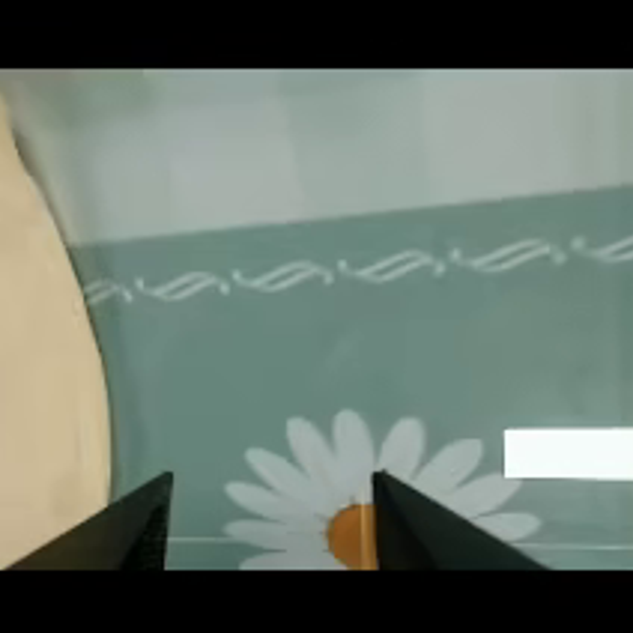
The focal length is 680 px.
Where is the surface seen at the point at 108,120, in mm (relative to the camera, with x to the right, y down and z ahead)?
(-72, -68, 236)

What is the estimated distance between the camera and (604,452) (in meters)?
0.27

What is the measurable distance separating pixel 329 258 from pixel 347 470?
9.3cm

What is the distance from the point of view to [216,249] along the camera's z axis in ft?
0.82

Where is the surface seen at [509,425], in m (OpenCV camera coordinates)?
(0.074, 0.042, 0.268)

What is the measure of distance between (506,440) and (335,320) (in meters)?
0.08

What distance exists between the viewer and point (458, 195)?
0.769 ft

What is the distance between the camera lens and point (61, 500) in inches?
12.31

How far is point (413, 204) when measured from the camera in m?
0.24

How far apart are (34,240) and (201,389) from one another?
8.7 cm

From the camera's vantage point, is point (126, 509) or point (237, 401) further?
point (237, 401)

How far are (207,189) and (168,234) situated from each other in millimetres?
23

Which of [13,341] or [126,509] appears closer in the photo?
[126,509]

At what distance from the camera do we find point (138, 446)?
294 mm

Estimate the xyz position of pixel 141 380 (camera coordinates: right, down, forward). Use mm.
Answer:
(-72, 27, 278)

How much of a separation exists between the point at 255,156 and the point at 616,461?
0.18 metres

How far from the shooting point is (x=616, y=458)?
0.882 feet

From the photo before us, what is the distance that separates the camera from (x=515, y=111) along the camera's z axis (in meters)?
0.22

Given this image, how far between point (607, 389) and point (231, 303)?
0.14 meters

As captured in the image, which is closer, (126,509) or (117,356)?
(126,509)

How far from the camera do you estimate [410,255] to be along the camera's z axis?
24.4cm
